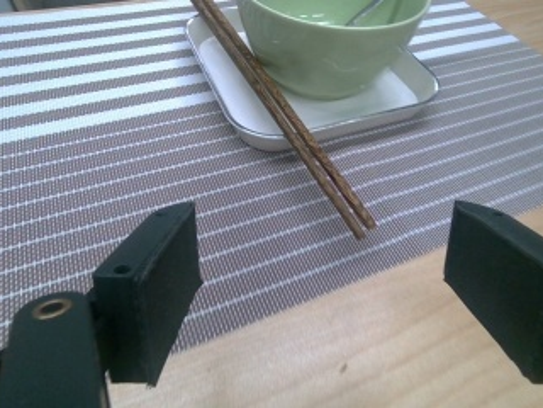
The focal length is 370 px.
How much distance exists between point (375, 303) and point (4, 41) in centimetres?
31.7

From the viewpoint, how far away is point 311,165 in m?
0.196

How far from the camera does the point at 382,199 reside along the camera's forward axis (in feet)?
0.684

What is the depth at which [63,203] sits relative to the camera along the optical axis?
0.640 ft

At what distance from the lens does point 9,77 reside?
0.836 feet

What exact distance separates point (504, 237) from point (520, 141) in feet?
0.695

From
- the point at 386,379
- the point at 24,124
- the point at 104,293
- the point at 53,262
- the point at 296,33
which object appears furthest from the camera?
the point at 24,124

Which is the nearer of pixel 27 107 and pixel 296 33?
pixel 296 33

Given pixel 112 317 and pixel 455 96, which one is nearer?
pixel 112 317

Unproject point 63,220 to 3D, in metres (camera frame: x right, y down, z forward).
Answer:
(-0.105, 0.008, 0.189)

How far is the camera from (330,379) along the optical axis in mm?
151

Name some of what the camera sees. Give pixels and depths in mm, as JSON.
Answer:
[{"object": "chopsticks", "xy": [289, 114], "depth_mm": 211}, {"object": "striped mat", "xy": [51, 170], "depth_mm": 207}, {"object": "green bowl", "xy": [331, 43], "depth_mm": 196}]

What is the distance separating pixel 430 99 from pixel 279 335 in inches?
7.05

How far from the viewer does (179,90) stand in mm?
255

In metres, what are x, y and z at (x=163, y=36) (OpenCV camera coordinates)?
(-0.086, -0.133, 0.295)

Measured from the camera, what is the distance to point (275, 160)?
0.222m

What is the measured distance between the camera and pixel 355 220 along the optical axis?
0.603ft

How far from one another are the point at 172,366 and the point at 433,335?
0.115 meters
